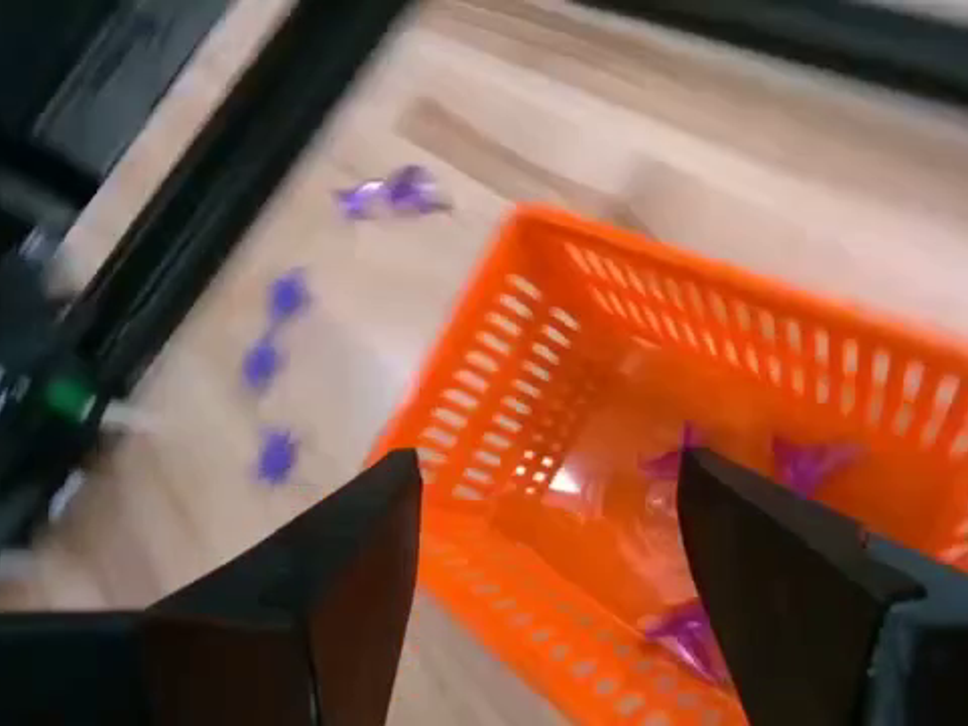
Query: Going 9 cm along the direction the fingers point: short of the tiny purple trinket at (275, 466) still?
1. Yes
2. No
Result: 1
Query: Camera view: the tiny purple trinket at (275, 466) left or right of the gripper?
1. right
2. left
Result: 2
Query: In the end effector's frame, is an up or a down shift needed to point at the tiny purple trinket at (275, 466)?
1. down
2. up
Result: 1
